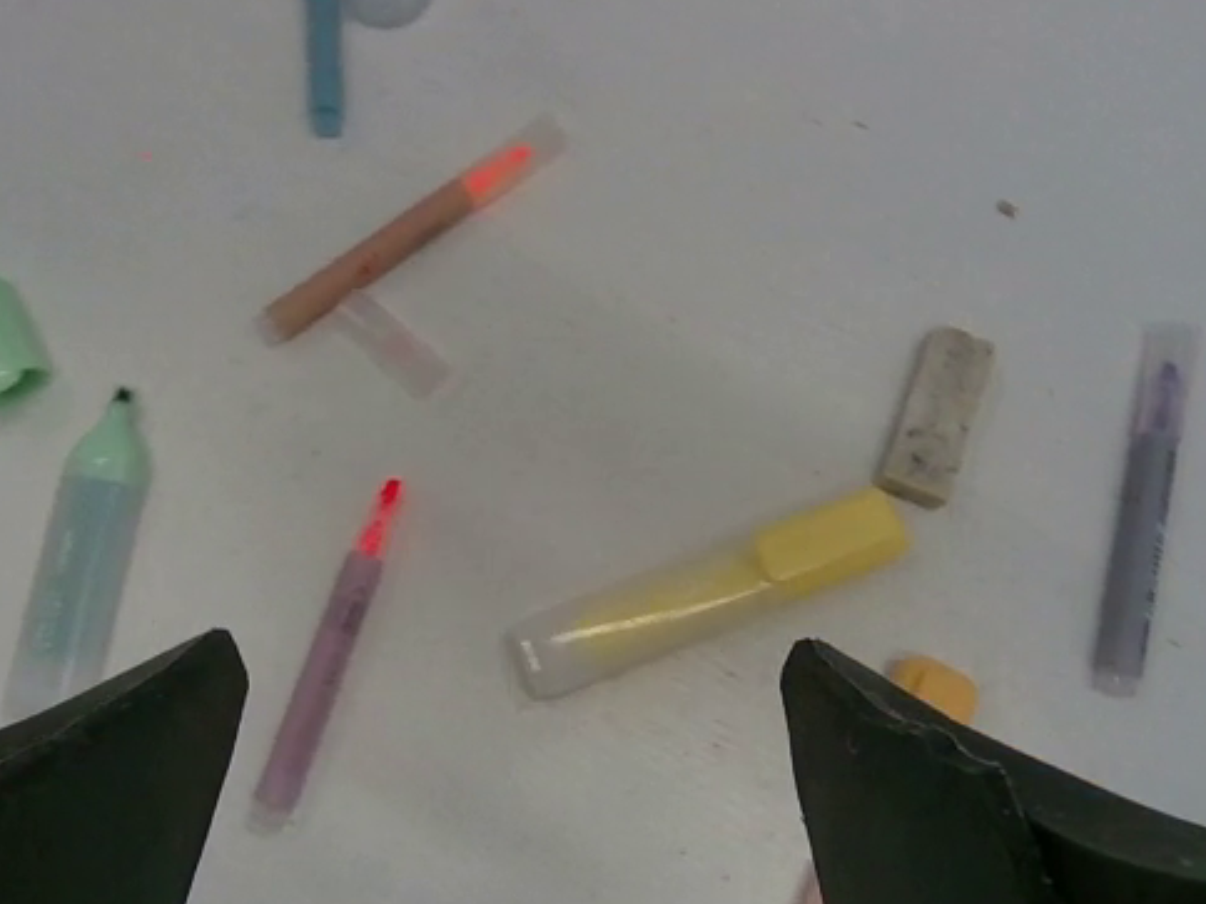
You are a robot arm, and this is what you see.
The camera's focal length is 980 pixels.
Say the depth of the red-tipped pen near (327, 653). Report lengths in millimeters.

roughly 281 mm

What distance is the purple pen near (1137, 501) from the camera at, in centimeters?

roughly 28.9 cm

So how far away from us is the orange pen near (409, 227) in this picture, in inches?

roughly 12.3 in

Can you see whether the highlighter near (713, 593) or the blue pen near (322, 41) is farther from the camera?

the blue pen

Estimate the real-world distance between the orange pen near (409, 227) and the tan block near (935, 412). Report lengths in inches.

roughly 6.8 in

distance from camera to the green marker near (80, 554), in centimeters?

roughly 28.5 cm

